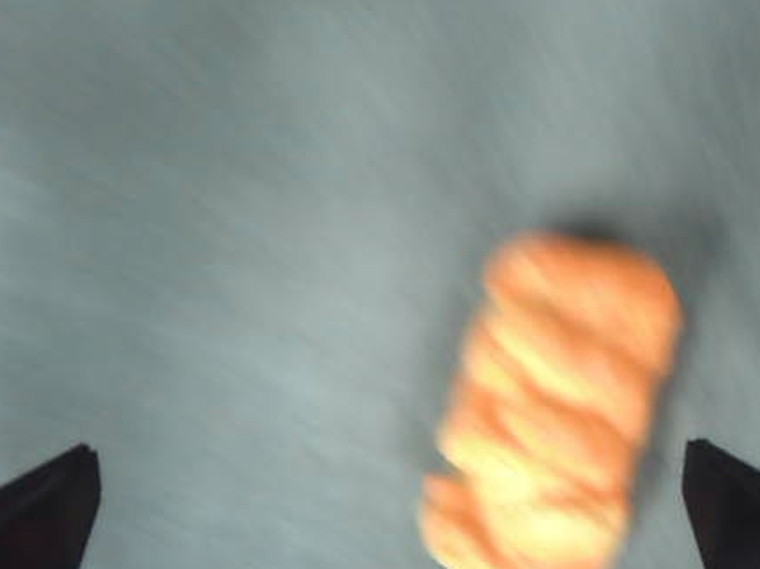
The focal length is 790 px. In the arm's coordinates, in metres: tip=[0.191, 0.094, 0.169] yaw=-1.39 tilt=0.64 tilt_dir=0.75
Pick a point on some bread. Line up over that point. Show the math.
Bread: pixel (554, 417)
Where the gripper would land: (539, 437)
Gap right in the image: about 0.004 m
Gap up in the image: about 0.006 m
Image right, in the arm's axes = (cos(yaw), sin(yaw)) = (cos(-1.39), sin(-1.39)) = (0.180, -0.984)
Image up, in the arm's axes = (-sin(yaw), cos(yaw)) = (0.984, 0.180)
Move = gap right * image right + gap up * image up = 0.004 * (0.180, -0.984) + 0.006 * (0.984, 0.180) = (0.007, -0.003) m
Goal = tip + move = (0.191, 0.094) + (0.007, -0.003) = (0.198, 0.091) m
Distance to move = sqrt(0.007^2 + (-0.003)^2) = 0.008 m
Lined up to begin with (within 0.02 m)? 0.008 < 0.02, so yes
